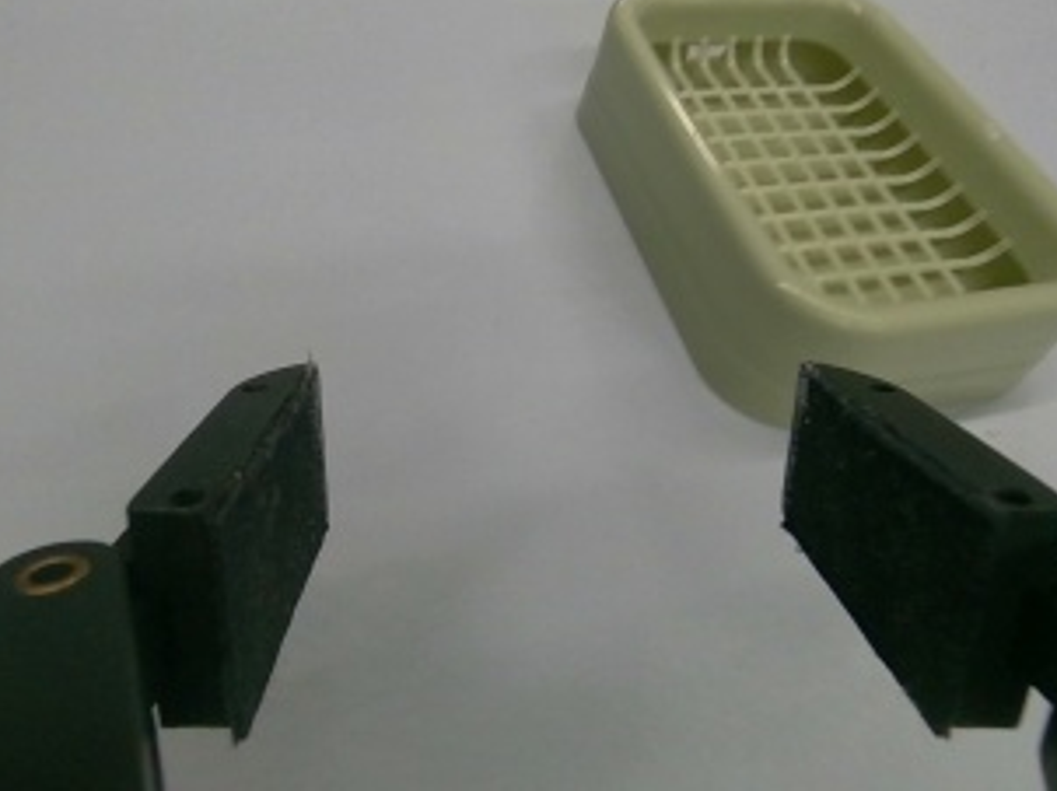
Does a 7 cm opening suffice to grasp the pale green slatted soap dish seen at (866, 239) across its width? no
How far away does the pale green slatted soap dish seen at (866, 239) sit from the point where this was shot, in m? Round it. about 0.18 m
